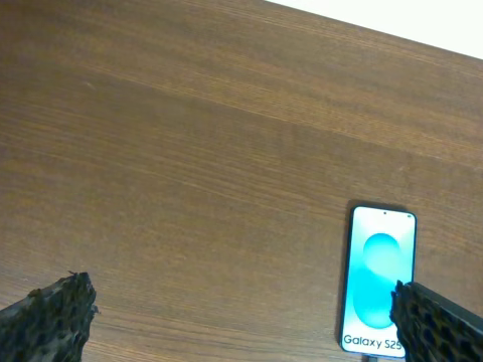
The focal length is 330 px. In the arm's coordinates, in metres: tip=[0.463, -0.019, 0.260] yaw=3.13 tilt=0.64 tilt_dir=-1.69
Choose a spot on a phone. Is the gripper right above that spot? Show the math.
Phone: pixel (379, 262)
Going straight down, the gripper lands at: (228, 256)
Error right in the picture ≈ 0.168 m
Error up in the picture ≈ -0.006 m
Picture right, in the arm's axes = (cos(yaw), sin(yaw)) = (cos(3.13), sin(3.13)) = (-1.000, 0.012)
Picture up, in the arm's axes = (-sin(yaw), cos(yaw)) = (-0.012, -1.000)
Move = error right * picture right + error up * picture up = 0.168 * (-1.000, 0.012) + (-0.006) * (-0.012, -1.000) = (-0.168, 0.008) m
Target = tip + move = (0.463, -0.019) + (-0.168, 0.008) = (0.295, -0.011) m
Distance to move = sqrt((-0.168)^2 + 0.008^2) = 0.168 m
Lined up (within 0.02 m)? 0.168 >= 0.02, so no
